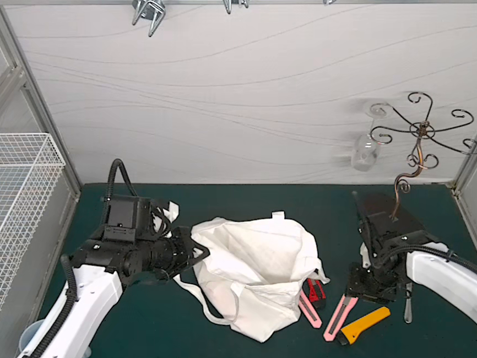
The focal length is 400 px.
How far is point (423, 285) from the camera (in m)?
0.641
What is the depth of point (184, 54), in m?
0.931
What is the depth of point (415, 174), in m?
0.979
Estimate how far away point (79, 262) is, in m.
0.555
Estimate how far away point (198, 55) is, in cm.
93.6
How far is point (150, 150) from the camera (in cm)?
116.4
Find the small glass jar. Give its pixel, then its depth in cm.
(368, 147), 100.6 cm
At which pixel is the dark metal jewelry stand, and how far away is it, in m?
(419, 127), 0.908 m
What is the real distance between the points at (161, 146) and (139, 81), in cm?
20.5
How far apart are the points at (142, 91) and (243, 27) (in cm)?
31.0
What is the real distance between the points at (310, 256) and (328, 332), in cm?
20.8
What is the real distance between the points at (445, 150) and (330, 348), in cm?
50.6
